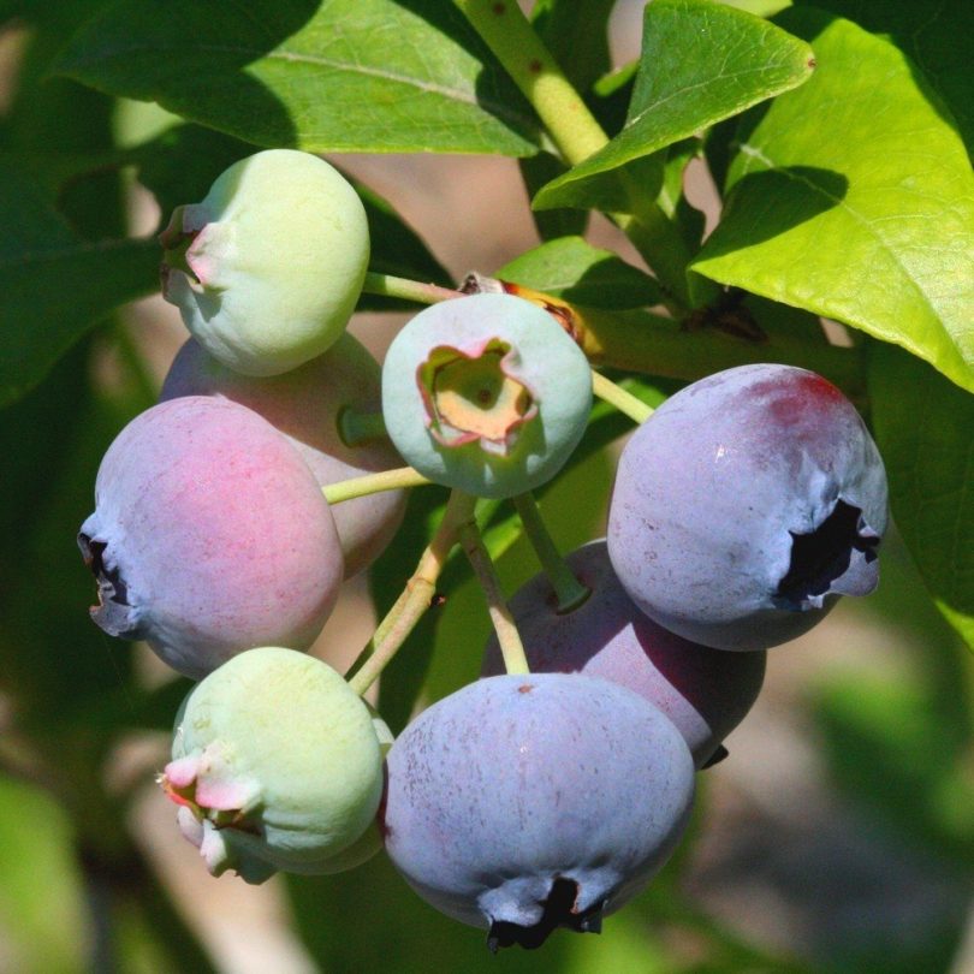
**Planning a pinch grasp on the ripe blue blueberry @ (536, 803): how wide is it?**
0.6 inches

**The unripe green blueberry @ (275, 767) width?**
0.4 inches

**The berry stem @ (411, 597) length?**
0.4 inches

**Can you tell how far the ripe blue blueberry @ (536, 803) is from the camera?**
4.0 inches

